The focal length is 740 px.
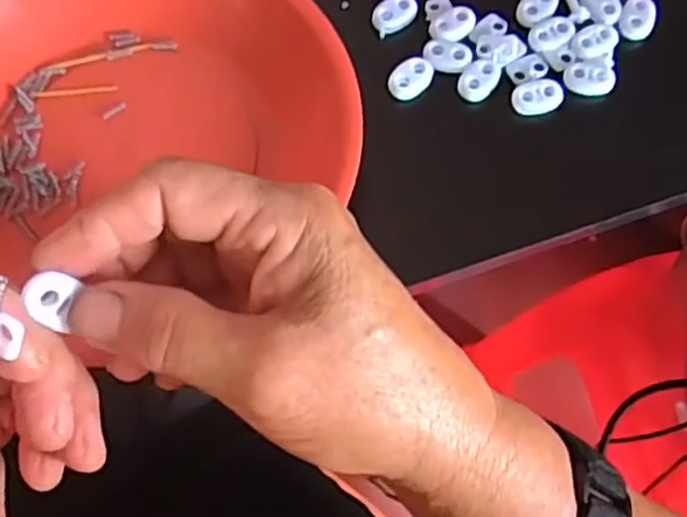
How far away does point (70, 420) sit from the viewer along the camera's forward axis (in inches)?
8.16

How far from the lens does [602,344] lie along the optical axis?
60.9 centimetres

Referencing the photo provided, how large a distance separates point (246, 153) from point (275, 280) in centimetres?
13.9

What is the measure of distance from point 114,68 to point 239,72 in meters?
0.058

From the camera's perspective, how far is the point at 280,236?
202 mm

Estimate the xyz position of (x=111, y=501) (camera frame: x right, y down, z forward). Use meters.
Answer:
(-0.117, 0.122, 0.373)

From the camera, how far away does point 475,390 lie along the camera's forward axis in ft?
0.729

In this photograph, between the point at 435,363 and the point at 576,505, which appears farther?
the point at 576,505

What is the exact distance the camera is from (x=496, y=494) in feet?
0.718

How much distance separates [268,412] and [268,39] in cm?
19.9

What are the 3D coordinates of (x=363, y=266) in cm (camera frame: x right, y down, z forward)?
(0.5, 0.2, 20.5)

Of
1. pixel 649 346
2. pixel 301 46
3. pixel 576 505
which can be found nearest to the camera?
pixel 576 505

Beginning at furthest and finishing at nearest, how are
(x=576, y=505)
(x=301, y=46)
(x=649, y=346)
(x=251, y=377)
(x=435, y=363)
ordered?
(x=649, y=346) → (x=301, y=46) → (x=576, y=505) → (x=435, y=363) → (x=251, y=377)

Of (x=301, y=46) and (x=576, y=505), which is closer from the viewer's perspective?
(x=576, y=505)

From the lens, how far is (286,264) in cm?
20.2

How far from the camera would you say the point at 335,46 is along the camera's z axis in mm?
320

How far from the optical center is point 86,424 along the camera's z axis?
21.6 centimetres

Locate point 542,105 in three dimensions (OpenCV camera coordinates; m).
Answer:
(0.089, -0.068, 0.334)

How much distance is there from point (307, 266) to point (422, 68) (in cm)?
17.2

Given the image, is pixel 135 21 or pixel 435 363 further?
pixel 135 21

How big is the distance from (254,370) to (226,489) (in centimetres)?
22.8

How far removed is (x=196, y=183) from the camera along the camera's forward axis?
203 mm

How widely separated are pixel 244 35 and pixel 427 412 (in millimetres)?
207
